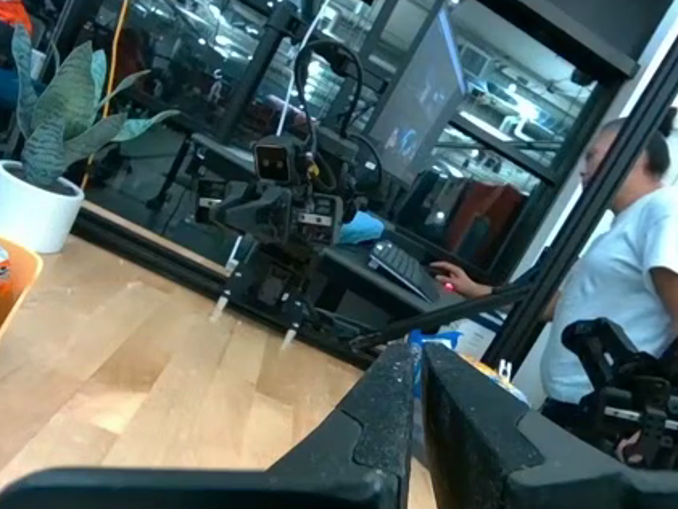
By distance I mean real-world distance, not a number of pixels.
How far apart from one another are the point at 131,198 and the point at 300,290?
10.617ft

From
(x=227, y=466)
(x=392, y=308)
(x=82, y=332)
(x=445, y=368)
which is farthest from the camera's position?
(x=392, y=308)

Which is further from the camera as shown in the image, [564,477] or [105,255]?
[105,255]

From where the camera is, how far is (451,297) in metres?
1.473

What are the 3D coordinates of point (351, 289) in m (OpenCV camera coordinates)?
(0.031, 0.080, 1.201)

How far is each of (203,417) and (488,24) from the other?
11.831ft

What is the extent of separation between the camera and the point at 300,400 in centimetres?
59.4

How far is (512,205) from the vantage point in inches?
143.42

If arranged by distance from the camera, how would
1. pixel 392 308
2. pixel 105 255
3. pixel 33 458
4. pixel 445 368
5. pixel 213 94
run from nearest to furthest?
1. pixel 445 368
2. pixel 33 458
3. pixel 105 255
4. pixel 392 308
5. pixel 213 94

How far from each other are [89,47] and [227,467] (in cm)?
44.4

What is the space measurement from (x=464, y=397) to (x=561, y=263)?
74.4 cm

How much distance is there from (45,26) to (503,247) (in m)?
3.154

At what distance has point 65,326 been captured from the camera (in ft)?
1.646

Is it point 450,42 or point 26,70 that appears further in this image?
point 450,42

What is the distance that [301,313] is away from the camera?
2.567ft

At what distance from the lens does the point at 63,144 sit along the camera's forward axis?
599 mm

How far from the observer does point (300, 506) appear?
0.035 meters

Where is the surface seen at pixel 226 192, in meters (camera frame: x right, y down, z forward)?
(-0.132, -0.073, 0.623)

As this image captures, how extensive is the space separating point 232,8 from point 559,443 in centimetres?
368.7

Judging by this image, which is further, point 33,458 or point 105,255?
point 105,255

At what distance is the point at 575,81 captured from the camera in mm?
3481

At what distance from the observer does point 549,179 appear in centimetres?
353.7

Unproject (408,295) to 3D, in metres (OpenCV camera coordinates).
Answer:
(0.158, 0.093, 1.174)
